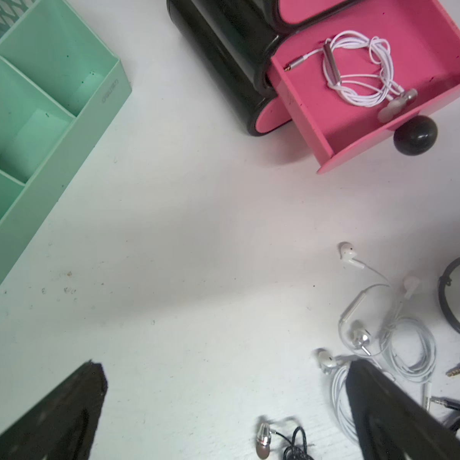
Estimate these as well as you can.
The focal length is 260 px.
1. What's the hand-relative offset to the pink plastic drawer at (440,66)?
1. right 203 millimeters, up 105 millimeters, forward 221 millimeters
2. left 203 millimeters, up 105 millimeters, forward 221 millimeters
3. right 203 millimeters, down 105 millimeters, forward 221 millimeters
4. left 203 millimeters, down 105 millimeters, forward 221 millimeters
1
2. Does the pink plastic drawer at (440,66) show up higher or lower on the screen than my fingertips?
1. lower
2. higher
2
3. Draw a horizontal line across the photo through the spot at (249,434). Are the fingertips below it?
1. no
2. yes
1
